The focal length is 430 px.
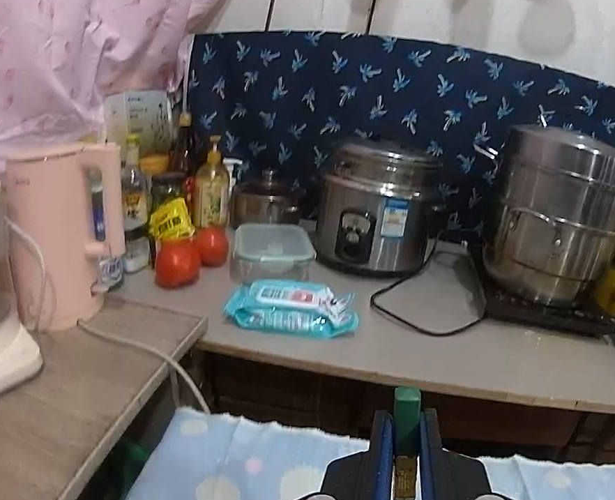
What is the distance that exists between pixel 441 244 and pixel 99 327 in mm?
881

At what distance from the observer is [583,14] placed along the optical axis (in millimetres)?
897

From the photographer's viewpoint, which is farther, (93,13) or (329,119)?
(329,119)

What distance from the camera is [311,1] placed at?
1071mm

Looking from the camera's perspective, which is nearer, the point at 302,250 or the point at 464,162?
the point at 302,250

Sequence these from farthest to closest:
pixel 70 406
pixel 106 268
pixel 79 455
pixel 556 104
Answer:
pixel 556 104 > pixel 106 268 > pixel 70 406 > pixel 79 455

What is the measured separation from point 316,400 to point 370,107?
704 mm

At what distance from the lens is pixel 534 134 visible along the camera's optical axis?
2.196 ft

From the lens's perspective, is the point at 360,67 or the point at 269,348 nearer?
the point at 269,348

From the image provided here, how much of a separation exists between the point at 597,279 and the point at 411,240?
1.277ft

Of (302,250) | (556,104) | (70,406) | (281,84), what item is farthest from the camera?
(281,84)

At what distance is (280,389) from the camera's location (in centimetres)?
73.5

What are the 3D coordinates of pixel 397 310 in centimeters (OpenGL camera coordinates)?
(15.8, -10.6, -73.5)

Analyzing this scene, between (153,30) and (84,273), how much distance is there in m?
0.640

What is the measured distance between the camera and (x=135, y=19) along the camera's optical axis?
82.3 cm

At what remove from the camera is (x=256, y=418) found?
76.7cm

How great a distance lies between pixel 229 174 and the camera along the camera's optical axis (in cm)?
100.7

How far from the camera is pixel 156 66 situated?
3.261 ft

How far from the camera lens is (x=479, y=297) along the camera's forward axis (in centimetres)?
82.4

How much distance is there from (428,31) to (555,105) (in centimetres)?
39.1

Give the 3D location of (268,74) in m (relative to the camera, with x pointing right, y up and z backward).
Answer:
(-0.121, 0.459, -1.067)

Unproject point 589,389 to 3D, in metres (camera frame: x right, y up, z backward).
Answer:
(0.433, -0.211, -0.535)

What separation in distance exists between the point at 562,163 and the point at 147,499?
2.512 feet
